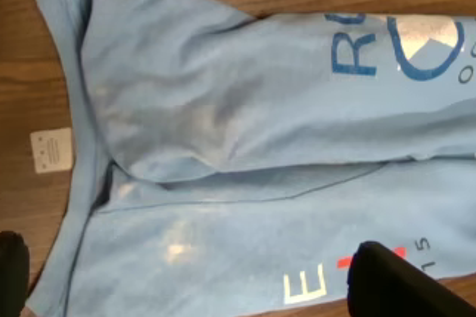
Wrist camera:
- Turning the camera which way, left or right, would succeed in moving the white tag near [51, 147] toward the centre of the frame?
= left
- If this photo were rotated 360 degrees, which side would the white tag near [51, 147] be on, right or left?
= left
